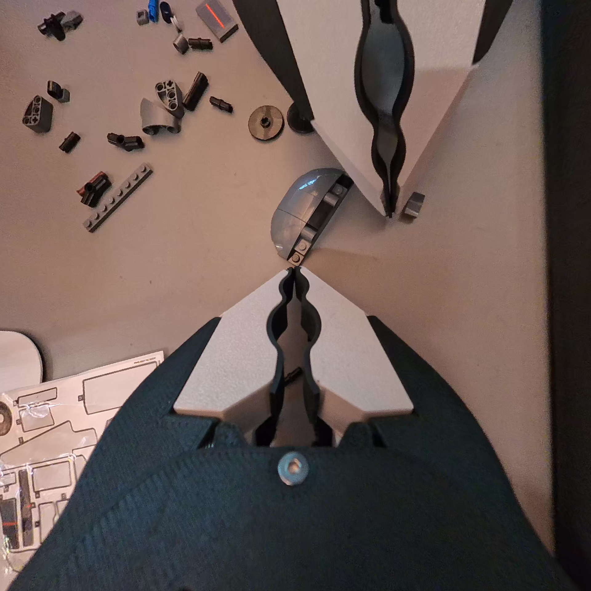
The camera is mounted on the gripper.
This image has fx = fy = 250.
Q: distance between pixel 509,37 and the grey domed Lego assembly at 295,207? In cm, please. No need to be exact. approx 16 centimeters
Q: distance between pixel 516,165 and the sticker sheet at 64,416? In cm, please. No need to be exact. approx 33 centimeters
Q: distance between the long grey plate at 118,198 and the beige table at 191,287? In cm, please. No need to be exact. approx 9 centimeters
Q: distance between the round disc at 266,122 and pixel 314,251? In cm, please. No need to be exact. approx 9 centimeters
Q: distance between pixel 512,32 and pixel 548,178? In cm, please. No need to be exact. approx 9 centimeters
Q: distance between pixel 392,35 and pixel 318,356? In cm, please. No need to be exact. approx 21 centimeters
